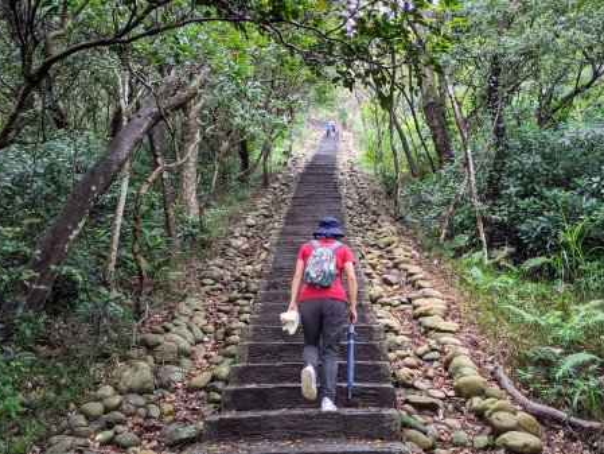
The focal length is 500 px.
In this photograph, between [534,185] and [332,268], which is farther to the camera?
[534,185]

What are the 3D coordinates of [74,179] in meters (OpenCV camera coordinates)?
(-3.29, -0.69, 7.63)

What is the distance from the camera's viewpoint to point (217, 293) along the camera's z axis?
8.00m

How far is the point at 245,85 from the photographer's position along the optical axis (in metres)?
8.55

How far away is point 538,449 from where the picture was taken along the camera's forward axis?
4.12m

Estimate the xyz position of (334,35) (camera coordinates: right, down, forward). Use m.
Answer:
(0.28, -1.62, 4.26)

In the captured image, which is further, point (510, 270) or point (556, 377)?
point (510, 270)

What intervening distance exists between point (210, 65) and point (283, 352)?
428 cm

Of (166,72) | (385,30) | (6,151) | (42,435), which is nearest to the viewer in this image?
(385,30)

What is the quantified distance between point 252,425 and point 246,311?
2.76 meters

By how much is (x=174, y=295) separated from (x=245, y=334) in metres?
1.82

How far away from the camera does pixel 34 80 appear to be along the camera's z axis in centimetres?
339

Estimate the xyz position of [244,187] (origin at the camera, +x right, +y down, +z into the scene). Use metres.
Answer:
(-1.72, -1.17, 15.34)

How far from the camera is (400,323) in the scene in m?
6.59

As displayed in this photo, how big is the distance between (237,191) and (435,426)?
1076 centimetres

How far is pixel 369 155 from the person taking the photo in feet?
67.3

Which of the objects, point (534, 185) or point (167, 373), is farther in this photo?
point (534, 185)

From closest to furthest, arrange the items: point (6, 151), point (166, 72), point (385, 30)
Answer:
point (385, 30)
point (6, 151)
point (166, 72)

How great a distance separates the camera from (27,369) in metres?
4.86

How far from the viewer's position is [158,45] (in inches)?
251

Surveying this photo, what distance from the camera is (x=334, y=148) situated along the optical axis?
28786 mm

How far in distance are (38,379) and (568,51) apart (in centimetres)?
951

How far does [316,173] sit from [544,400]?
13.7 m
